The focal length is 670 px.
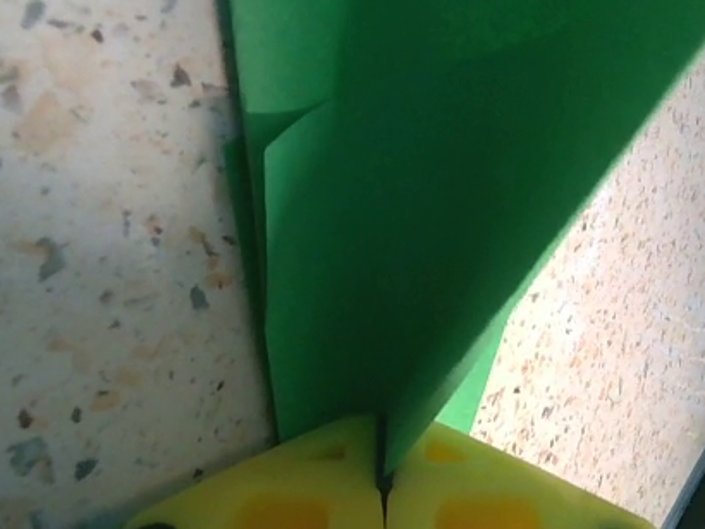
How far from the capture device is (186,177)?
0.067 meters

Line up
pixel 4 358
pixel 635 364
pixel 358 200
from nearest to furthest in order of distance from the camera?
pixel 4 358
pixel 358 200
pixel 635 364

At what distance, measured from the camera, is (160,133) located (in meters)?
0.063

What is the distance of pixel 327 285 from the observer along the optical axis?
8.1 centimetres

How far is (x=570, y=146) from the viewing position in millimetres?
68

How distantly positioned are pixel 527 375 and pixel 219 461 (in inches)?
3.29

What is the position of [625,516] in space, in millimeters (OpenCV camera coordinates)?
(26, 24, 66)

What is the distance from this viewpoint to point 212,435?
0.078 meters

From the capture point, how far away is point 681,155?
8.05 inches

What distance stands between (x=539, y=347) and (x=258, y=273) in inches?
3.45

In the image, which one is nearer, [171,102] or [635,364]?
[171,102]

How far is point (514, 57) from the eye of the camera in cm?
7.0

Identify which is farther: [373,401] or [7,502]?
[373,401]

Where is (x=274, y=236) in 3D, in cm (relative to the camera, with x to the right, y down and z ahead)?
(-0.9, -0.3, 7.4)

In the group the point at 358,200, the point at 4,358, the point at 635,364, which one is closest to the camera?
the point at 4,358

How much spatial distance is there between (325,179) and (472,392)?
63mm

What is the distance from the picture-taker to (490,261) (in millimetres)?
76

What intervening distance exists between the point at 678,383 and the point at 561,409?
0.128m

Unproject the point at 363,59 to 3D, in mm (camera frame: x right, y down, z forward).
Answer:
(1, -23, 73)

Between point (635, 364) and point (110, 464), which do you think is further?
point (635, 364)

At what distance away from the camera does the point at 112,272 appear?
0.208ft

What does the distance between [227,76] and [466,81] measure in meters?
0.026
